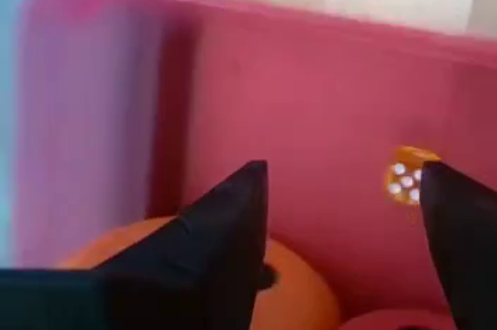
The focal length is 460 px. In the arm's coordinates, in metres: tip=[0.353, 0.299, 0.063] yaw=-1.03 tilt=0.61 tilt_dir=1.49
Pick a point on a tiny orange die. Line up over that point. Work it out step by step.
Tiny orange die: pixel (406, 178)
Going straight down, the gripper lands at: (399, 158)
Error right in the picture ≈ 0.003 m
Error up in the picture ≈ -0.007 m
Picture right, in the arm's axes = (cos(yaw), sin(yaw)) = (cos(-1.03), sin(-1.03)) = (0.515, -0.857)
Picture up, in the arm's axes = (-sin(yaw), cos(yaw)) = (0.857, 0.515)
Move = error right × picture right + error up × picture up = 0.003 × (0.515, -0.857) + (-0.007) × (0.857, 0.515) = (-0.004, -0.006) m
New position = tip + move = (0.353, 0.299) + (-0.004, -0.006) = (0.349, 0.293) m
Distance to move = √((-0.004)² + (-0.006)²) = 0.007 m
Lined up to begin with (within 0.02 m)? 0.007 < 0.02, so yes
